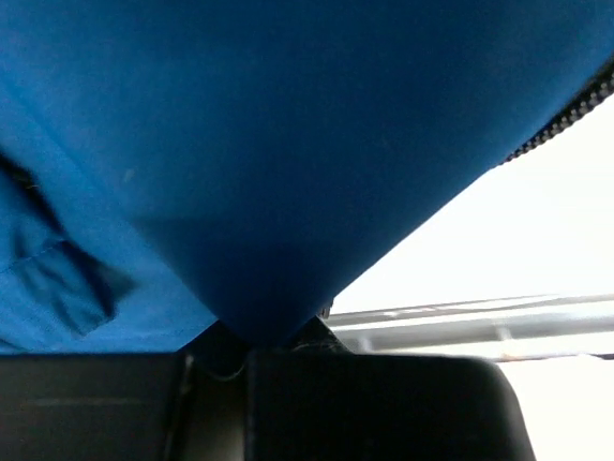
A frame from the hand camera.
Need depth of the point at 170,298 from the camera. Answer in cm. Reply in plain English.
The point at 170,298 appears at a camera distance of 15.0 cm.
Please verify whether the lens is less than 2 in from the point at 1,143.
no
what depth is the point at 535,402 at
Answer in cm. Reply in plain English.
The point at 535,402 sits 22.4 cm from the camera.
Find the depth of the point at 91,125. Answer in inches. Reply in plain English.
From where the picture was taken, the point at 91,125 is about 3.6 in away.
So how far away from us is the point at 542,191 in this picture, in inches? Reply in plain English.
In this image, the depth of the point at 542,191 is roughly 4.9 in.
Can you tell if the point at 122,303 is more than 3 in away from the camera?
yes
